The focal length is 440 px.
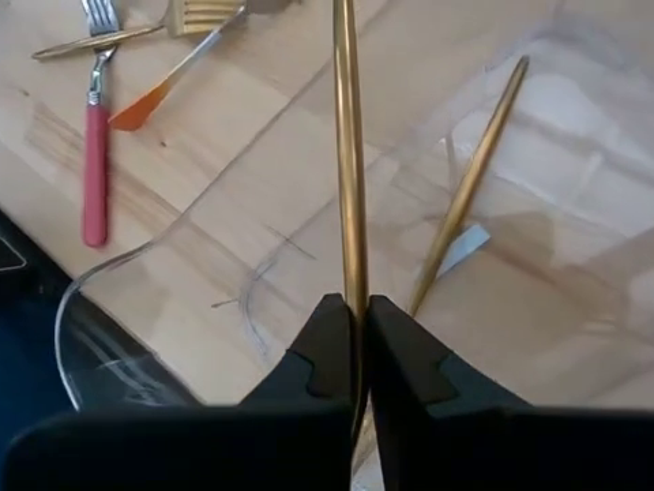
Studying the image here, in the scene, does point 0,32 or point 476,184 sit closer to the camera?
point 476,184

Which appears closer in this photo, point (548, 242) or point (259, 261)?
point (548, 242)

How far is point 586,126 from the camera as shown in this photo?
0.647 feet

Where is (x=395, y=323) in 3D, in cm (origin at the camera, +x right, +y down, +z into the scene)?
(1.3, 1.5, 8.5)

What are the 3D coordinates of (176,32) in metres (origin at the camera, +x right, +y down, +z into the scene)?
(-0.095, -0.135, 0.276)

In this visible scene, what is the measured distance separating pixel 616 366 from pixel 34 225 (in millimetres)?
385

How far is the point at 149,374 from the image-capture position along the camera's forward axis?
0.294 m

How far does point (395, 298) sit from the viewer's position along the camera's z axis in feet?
0.751

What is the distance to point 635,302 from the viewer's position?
0.630 feet

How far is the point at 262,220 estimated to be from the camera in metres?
0.260

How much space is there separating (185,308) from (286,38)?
175mm

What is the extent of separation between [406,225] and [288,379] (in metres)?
0.171

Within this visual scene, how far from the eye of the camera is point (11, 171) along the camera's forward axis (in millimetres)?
344

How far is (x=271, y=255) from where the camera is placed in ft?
0.847

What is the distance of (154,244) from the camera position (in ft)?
0.957

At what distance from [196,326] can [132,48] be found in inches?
7.51

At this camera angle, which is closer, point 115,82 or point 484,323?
point 484,323

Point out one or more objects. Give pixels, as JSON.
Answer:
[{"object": "gold fork", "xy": [346, 150]}]
